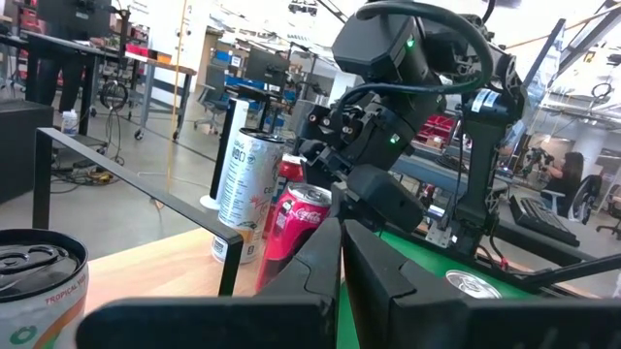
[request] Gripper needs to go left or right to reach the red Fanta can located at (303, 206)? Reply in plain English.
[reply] To center on the red Fanta can located at (303, 206), the arm must translate left.
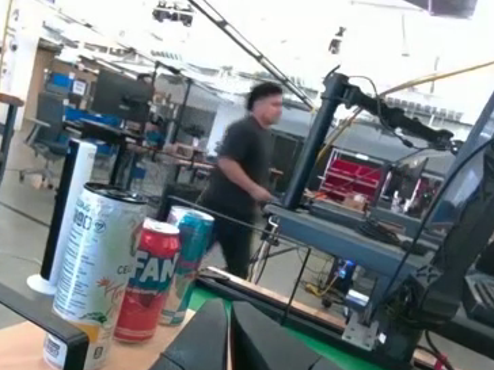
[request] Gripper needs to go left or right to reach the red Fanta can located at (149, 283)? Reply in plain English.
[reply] To center on the red Fanta can located at (149, 283), the arm must translate left.
